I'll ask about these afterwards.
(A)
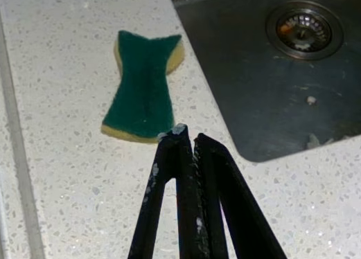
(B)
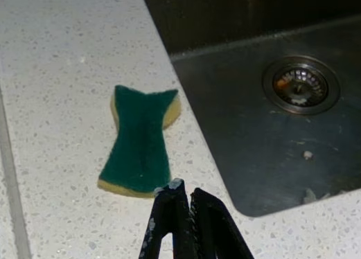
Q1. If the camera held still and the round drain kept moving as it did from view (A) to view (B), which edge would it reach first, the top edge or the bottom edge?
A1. the bottom edge

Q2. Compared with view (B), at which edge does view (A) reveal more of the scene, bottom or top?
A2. bottom

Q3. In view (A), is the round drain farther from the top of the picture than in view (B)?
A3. no

